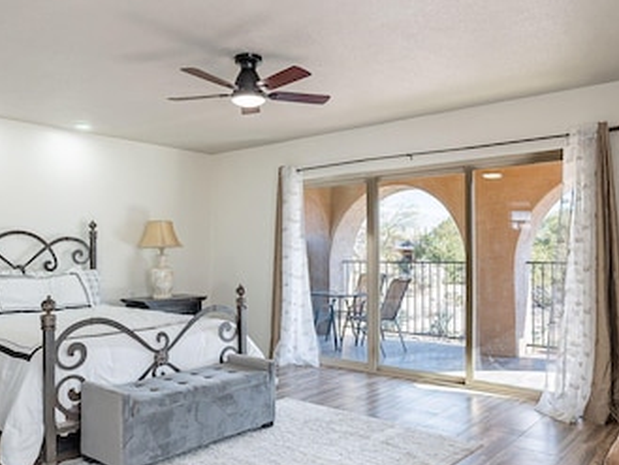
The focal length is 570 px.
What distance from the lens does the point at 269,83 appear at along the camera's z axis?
3.45 metres

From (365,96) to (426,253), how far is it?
1764mm

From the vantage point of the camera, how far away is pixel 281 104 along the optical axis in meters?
4.90

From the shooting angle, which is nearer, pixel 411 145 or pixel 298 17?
pixel 298 17

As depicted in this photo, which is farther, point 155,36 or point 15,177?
point 15,177

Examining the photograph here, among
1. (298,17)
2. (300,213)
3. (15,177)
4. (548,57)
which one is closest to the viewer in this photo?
(298,17)

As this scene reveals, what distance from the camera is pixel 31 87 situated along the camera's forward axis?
14.1 ft

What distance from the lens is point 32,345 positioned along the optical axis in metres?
3.44

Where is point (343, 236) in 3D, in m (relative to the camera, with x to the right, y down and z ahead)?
(0.36, 0.05, 6.32)

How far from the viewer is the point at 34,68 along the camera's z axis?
3.86 meters

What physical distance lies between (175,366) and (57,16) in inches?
93.0

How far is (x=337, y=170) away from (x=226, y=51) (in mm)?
2777

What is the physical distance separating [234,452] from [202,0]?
2641mm

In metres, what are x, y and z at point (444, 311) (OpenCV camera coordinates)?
(1.30, 0.78, 5.58)

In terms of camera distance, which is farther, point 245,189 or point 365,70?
point 245,189

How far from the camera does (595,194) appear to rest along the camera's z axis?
4483mm

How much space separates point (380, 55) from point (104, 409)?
2770 mm

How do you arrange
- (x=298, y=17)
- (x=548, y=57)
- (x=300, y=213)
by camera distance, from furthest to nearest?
1. (x=300, y=213)
2. (x=548, y=57)
3. (x=298, y=17)

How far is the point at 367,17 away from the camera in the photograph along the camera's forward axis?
3.15 meters

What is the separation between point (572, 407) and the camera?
4.40 meters

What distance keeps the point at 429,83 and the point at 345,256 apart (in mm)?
2396

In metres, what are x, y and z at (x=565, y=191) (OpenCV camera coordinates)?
(2.02, -0.32, 4.64)

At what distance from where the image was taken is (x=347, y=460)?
136 inches
